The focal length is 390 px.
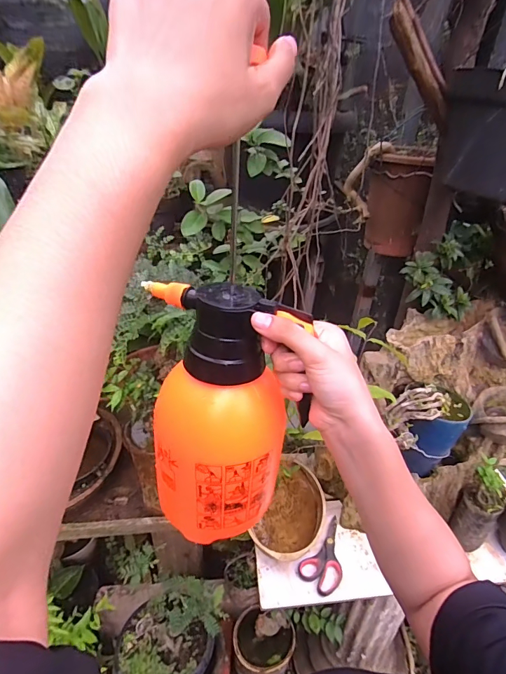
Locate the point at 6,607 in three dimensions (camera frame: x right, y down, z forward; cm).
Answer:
(-9.8, 10.9, 15.6)

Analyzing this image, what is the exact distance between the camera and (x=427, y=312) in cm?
70.0

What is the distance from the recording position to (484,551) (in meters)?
0.678

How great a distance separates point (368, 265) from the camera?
104.5 centimetres

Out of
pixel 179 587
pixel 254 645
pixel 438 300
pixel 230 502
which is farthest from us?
pixel 254 645

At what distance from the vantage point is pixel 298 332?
0.292 metres

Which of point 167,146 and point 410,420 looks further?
point 410,420

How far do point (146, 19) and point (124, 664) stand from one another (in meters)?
1.254

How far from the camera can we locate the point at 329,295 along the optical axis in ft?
6.113

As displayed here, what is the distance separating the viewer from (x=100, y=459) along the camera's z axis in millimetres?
1057

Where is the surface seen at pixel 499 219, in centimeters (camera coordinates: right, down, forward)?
(39.6, -18.4, 61.0)

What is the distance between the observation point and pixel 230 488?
1.172 ft

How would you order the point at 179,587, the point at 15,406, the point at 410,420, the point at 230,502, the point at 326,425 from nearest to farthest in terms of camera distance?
the point at 15,406
the point at 326,425
the point at 230,502
the point at 410,420
the point at 179,587

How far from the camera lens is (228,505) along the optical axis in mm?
368

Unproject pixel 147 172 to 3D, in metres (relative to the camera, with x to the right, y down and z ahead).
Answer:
(-0.046, -0.072, 0.191)

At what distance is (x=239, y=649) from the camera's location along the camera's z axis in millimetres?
1092

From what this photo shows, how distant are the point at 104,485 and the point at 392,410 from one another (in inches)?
31.62

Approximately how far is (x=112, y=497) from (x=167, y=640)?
39.7cm

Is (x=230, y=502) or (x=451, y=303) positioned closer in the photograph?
(x=230, y=502)

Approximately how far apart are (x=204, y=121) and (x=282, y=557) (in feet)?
2.134

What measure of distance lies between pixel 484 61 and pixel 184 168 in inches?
43.55

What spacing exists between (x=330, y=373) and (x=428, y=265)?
1.459ft

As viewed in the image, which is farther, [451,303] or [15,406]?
[451,303]
